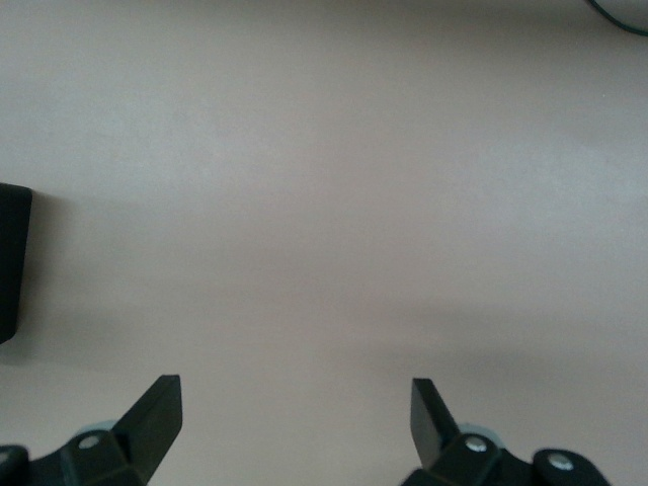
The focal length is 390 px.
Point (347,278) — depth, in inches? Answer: 22.2
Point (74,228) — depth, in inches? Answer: 21.8
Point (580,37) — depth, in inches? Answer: 21.2
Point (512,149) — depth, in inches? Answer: 21.6
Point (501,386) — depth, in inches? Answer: 22.7
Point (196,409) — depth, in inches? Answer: 22.7
